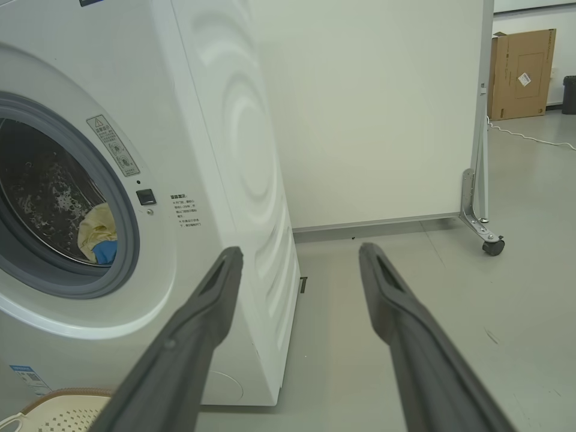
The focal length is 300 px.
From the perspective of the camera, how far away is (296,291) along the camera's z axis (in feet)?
2.773

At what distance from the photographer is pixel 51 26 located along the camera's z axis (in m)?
0.305

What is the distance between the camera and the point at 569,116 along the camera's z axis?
230.6 cm

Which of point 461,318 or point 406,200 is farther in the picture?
point 406,200

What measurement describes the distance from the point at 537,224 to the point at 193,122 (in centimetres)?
118.8

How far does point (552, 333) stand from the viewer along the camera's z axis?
60.2 centimetres

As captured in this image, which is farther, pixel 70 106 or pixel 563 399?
pixel 563 399

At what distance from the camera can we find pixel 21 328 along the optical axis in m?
0.551

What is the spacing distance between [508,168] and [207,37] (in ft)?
5.587

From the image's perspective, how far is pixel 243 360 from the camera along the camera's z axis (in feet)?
1.637

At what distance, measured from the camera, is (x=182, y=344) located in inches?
2.95

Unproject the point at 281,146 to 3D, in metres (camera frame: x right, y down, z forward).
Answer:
(-0.024, -0.229, 0.986)

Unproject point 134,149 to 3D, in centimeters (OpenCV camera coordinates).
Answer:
(-18.8, -8.2, 37.0)

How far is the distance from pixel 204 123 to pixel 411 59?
2.433 ft

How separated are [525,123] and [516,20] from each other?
106.7cm

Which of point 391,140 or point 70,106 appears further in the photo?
point 391,140

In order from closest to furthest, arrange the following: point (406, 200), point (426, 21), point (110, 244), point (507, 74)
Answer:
point (110, 244) → point (426, 21) → point (406, 200) → point (507, 74)

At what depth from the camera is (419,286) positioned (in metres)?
0.819

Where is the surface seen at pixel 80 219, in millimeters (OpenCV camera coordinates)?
(-448, 9, 652)

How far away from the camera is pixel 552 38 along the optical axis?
231.1 cm

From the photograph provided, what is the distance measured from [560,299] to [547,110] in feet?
9.646

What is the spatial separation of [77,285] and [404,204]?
3.079ft

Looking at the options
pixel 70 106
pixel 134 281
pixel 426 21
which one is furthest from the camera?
pixel 426 21
